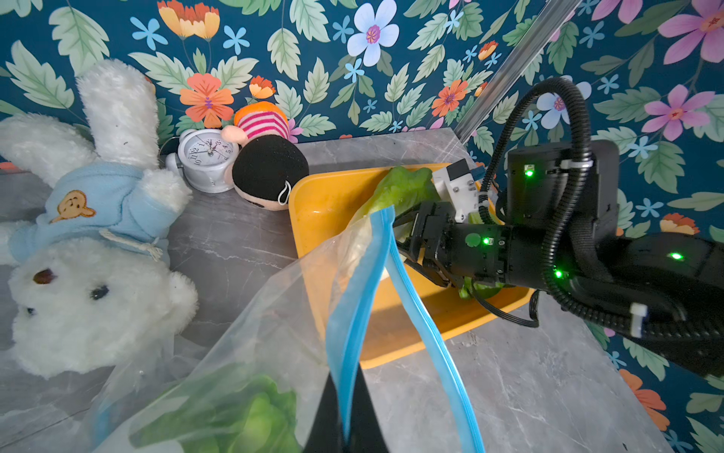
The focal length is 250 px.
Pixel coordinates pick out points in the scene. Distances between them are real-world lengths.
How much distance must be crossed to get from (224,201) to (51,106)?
21.8 cm

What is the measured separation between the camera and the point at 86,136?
1.129 ft

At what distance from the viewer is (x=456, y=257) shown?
250 millimetres

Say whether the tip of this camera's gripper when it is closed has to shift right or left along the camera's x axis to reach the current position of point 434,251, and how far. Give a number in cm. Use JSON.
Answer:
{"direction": "right", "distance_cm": 8.4}

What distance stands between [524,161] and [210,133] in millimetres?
402

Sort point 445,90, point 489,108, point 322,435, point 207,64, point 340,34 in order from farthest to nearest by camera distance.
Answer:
1. point 489,108
2. point 445,90
3. point 340,34
4. point 207,64
5. point 322,435

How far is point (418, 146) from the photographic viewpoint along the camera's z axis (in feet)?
1.92

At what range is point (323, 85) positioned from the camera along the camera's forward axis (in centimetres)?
42.9

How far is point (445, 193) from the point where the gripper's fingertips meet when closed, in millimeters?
252

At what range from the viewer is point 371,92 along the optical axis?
1.577 feet

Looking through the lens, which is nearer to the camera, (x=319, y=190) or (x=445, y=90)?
(x=319, y=190)

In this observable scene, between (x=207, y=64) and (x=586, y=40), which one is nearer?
(x=207, y=64)

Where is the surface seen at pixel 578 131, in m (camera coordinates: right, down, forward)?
(0.138, -0.055, 0.152)

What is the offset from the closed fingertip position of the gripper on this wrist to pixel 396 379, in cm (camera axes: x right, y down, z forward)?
(6.3, 14.1, 24.8)

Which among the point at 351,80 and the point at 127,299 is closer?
the point at 127,299

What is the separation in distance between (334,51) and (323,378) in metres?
0.42

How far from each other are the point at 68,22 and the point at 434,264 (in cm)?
44.9

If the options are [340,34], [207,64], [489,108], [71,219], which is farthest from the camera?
[489,108]

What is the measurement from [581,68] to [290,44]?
52.4 cm

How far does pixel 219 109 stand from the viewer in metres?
0.39

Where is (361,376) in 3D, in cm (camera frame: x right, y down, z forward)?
(0.4, 4.6, 8.3)

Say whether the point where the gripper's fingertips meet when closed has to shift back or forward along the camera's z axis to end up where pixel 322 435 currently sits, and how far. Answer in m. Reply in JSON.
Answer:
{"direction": "back", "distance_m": 0.034}

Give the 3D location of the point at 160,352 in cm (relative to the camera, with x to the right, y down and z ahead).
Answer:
(-19.9, 12.1, 26.5)

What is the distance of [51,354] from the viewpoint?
0.21m

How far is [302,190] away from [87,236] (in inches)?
8.85

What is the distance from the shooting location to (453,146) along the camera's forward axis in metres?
0.62

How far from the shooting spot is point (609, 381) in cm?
43.7
